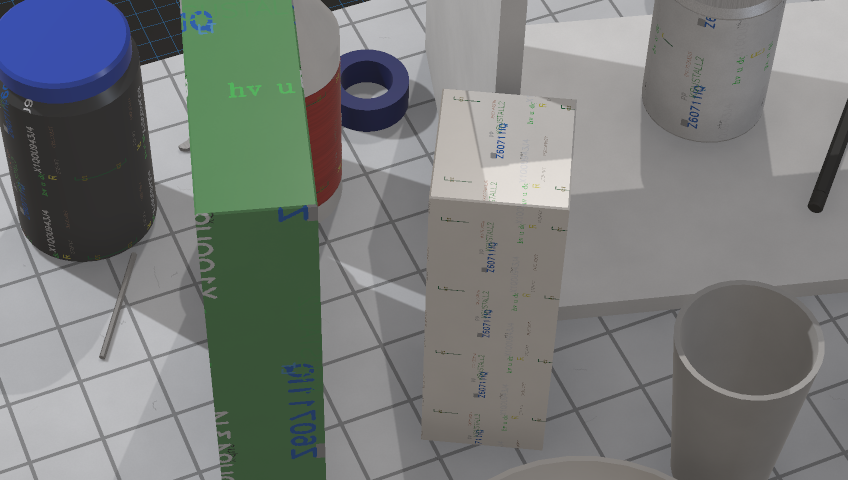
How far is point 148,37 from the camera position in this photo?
2552mm

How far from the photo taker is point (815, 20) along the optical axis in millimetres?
1307

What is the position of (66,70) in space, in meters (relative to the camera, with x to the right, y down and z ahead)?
(-0.186, -0.088, 1.081)

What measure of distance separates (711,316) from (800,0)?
0.358 meters

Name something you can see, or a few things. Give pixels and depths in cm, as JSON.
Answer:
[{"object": "box", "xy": [495, 265], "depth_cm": 99.3}, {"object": "jar", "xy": [75, 128], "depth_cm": 109.5}]

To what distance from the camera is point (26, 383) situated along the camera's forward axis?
1.132 meters

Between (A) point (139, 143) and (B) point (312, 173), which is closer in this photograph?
(B) point (312, 173)

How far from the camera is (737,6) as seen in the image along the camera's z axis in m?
1.155

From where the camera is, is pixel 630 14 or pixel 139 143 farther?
pixel 630 14

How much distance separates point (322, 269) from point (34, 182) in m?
0.171

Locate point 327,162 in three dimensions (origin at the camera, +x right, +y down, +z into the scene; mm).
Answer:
(-55, -44, 1176)

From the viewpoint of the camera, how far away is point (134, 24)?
8.420 feet

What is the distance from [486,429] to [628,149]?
0.223 metres

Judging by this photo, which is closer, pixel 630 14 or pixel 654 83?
pixel 654 83

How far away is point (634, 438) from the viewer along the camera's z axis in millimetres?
1116

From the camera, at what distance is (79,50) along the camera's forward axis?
3.577ft

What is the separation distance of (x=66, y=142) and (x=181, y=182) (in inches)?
5.30

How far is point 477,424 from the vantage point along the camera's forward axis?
43.16 inches
